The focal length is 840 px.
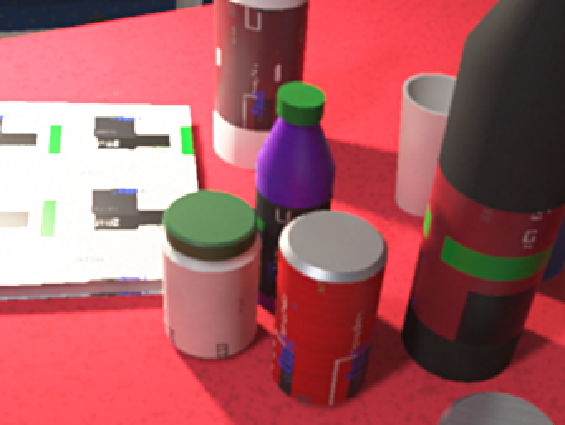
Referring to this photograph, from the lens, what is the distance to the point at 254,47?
0.702 meters

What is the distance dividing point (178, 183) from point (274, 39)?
14.1 cm

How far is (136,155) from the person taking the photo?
751 millimetres

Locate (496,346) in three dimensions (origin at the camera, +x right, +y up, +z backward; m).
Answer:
(0.147, -0.091, -0.565)

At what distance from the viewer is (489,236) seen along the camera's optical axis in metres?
0.504

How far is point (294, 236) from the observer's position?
1.679 ft

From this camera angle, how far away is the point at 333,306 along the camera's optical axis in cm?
50.0

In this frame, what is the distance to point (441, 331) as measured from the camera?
56.4 centimetres

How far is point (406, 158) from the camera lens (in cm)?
71.0

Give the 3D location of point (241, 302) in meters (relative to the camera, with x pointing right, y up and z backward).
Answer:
(-0.027, -0.060, -0.564)

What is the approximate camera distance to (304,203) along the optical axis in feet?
1.861
